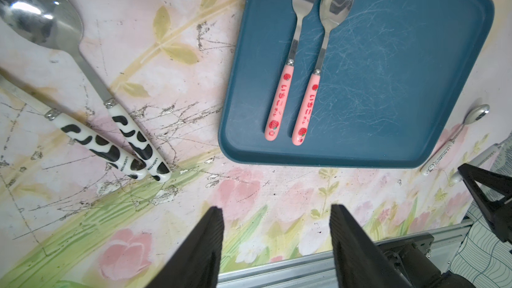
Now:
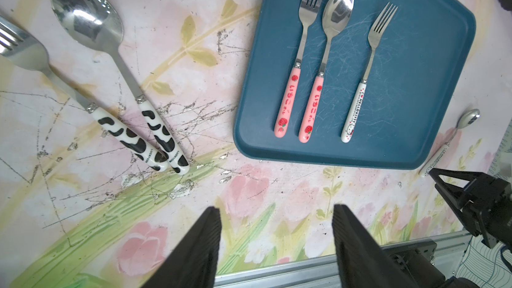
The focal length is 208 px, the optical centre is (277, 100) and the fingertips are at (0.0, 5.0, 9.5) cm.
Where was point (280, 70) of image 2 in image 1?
[271, 67]
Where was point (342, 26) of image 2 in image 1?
[342, 18]
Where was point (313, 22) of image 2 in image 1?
[309, 12]
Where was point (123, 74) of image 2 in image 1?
[87, 75]
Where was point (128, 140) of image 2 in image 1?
[99, 149]
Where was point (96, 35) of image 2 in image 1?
[49, 31]
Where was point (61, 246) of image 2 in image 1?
[36, 256]
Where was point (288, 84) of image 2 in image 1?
[279, 83]
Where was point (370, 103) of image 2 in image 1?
[371, 101]
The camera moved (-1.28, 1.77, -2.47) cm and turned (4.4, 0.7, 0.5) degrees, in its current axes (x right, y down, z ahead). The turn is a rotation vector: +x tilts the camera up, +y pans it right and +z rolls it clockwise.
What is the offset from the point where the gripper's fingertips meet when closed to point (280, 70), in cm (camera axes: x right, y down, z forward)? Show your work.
In image 1: (271, 67)
Lens distortion: small
Without the rotation = (271, 67) rotated by (-4.4, -0.7, -0.5) degrees = (268, 83)
Shift in y = 83 - 70 = 13 px
Pixels from centre = 83 - 100 = -17 px
Depth = (focal length * move down - pixels from centre * move ahead) / shift = (208 * 1.77 - (-17) * (-2.47)) / 13 = (368.16 - 41.99) / 13 = 326.17 / 13 = 25.1 cm
Right of the camera: about 0.4 cm
Down from the camera: about -3.4 cm
Offset = (right, down, depth) - fingertips = (0.4, -3.4, 25.1) - (0.0, 5.0, 9.5) = (0.4, -8.4, 15.6) cm
Would the fingertips close on that exact spot? no
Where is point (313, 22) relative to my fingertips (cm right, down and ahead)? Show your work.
In image 1: (309, 12)
Lens distortion: small
Without the rotation = (309, 12) rotated by (-4.4, -0.7, -0.5) degrees = (305, 30)
Shift in x = 305 - 313 = -8 px, too small to triangulate
Estimated depth: about 24.0 cm
Right of the camera: about 4.2 cm
Down from the camera: about -8.5 cm
Offset = (right, down, depth) - fingertips = (4.2, -8.5, 24.0) - (0.0, 5.0, 9.5) = (4.2, -13.5, 14.5) cm
Would the fingertips close on that exact spot? no
